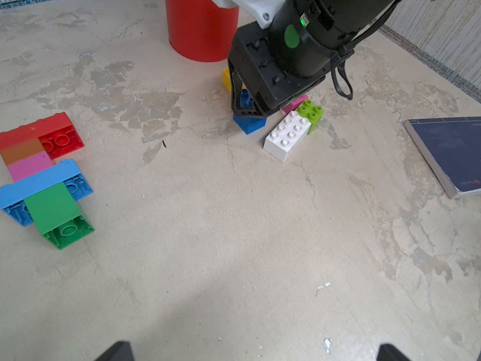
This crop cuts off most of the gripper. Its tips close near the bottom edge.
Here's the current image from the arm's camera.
I'm teleoperating. How do I nudge the gripper in its own frame to get to the light blue crossbar at pixel [43, 183] (centimetres)? Roughly is fine. Count left and down and forward as positive.
[19, -1, 14]
Tell me whether the jaws would still fall short of the dark blue book at pixel [477, 156] once pushed 20 cm along their axis. Return a boolean.
True
how much left or right till im lined up with the dark blue book at pixel [477, 156]
(in centimetres) Roughly is fine. Use signs: + is left.
-32
